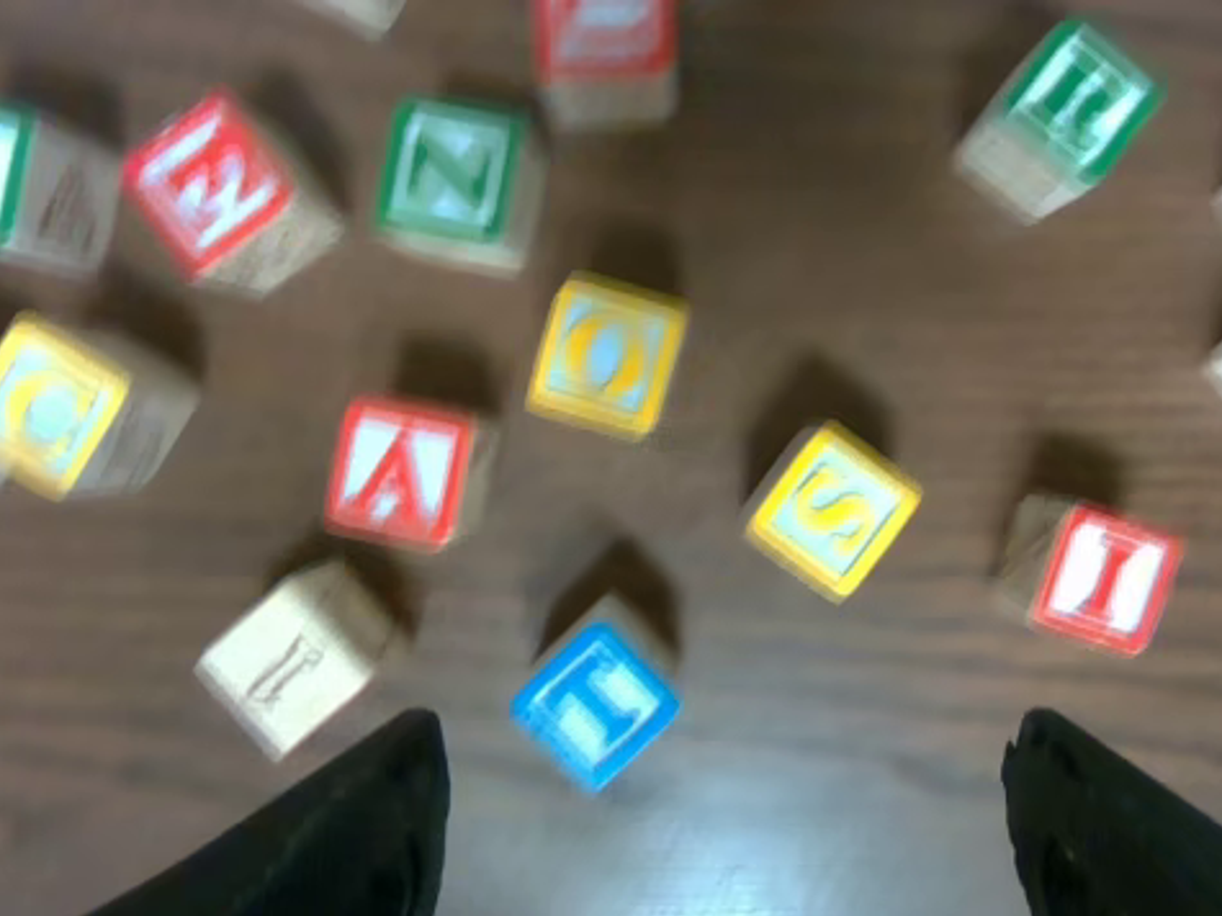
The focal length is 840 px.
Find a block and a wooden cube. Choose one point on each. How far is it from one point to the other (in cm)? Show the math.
Block: at (837, 500), depth ~ 19.6 cm
Wooden cube: at (78, 410), depth ~ 18.7 cm
Offset across the image ~ 17.4 cm
Depth offset = 19.6 - 18.7 = 0.9 cm
Straight-line distance = sqrt(offset across the image**2 + depth offset**2) = sqrt(17.4**2 + 0.9**2) = 17.4 cm
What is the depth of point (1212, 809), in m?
0.23
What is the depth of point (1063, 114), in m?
0.19
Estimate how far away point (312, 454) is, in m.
0.22
